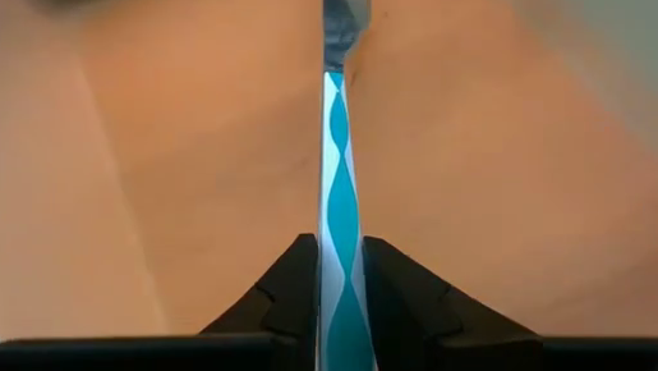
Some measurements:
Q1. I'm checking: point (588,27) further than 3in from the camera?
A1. Yes.

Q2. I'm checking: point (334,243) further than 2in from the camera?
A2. Yes.

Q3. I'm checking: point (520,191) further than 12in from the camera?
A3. No.

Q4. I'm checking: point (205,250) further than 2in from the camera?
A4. Yes.

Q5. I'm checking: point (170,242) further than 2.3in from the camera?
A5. Yes.

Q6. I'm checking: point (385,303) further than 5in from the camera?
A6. No.

